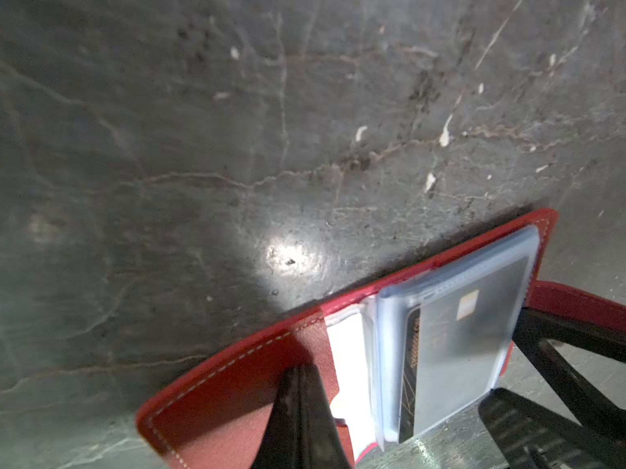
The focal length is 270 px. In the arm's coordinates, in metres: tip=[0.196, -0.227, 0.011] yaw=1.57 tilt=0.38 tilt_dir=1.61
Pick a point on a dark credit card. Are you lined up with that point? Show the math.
Dark credit card: at (464, 337)
Where the gripper would land: (292, 372)
Offset right in the image ≈ 0.067 m
Offset up in the image ≈ 0.005 m
Image right, in the arm's axes = (cos(yaw), sin(yaw)) = (cos(1.57), sin(1.57)) = (0.001, 1.000)
Image up, in the arm's axes = (-sin(yaw), cos(yaw)) = (-1.000, 0.001)
Move = offset right × image right + offset up × image up = 0.067 × (0.001, 1.000) + 0.005 × (-1.000, 0.001) = (-0.005, 0.067) m
New position = tip + move = (0.196, -0.227) + (-0.005, 0.067) = (0.191, -0.160) m
Length of the move = √((-0.005)² + 0.067²) = 0.067 m
Lined up (within 0.02 m)? 0.067 ≥ 0.02, so no
